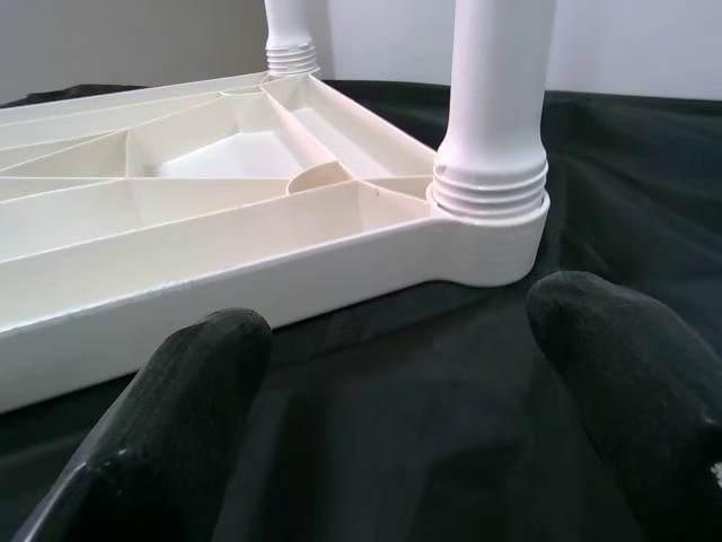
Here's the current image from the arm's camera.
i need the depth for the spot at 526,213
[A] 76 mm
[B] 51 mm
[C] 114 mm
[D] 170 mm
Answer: D
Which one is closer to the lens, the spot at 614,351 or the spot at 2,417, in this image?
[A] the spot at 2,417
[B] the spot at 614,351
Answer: B
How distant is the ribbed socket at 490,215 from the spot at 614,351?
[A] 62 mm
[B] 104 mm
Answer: B
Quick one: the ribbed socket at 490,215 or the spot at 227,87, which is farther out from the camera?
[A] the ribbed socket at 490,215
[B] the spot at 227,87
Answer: B
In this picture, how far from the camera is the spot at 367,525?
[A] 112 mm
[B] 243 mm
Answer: A
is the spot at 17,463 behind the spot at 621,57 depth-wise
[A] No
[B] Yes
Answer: A
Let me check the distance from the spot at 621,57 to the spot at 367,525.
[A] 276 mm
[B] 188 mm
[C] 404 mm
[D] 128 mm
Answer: C
